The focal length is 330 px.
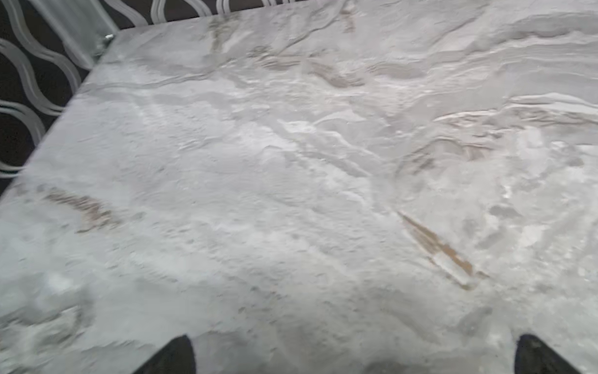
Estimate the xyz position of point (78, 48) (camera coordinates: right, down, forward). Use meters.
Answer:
(-0.257, -0.157, 0.445)

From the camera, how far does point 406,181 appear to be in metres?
0.195

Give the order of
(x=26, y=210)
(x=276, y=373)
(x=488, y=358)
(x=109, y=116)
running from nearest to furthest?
(x=488, y=358) < (x=276, y=373) < (x=26, y=210) < (x=109, y=116)

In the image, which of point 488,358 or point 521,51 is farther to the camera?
point 521,51

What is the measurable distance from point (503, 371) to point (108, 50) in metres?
0.452

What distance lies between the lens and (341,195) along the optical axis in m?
0.203

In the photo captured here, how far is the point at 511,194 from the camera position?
17.0 centimetres

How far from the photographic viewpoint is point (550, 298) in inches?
5.37

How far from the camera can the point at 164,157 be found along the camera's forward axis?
26.7 centimetres

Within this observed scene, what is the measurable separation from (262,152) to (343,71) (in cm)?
10.0

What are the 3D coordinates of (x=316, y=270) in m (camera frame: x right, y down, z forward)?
(0.011, 0.041, 0.179)

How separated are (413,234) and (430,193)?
0.092 feet

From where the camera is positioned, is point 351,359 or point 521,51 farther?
point 521,51

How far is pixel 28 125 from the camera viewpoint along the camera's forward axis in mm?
382

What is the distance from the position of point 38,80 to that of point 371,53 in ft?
1.157

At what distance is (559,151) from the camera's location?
0.177m

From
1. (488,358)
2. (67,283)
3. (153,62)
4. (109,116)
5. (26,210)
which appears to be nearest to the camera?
(488,358)

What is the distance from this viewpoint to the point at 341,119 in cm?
24.3

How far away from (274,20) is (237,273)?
270mm

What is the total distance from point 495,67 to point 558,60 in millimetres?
48

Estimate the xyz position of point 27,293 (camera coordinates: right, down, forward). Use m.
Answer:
(-0.151, 0.057, 0.224)

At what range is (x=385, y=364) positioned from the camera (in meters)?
0.143
